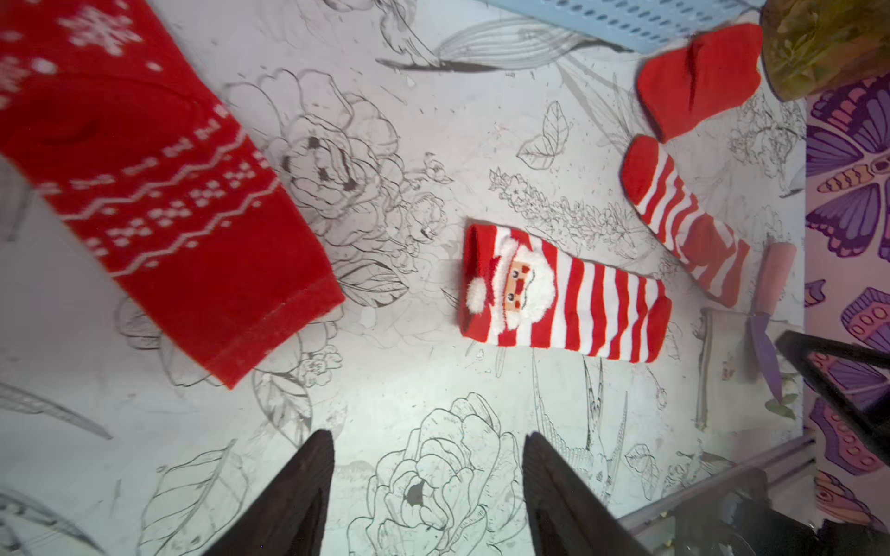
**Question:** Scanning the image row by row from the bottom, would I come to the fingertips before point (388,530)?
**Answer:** No

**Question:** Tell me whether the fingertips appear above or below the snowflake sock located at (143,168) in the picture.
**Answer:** Below

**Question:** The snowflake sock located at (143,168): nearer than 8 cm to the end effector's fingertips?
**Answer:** No

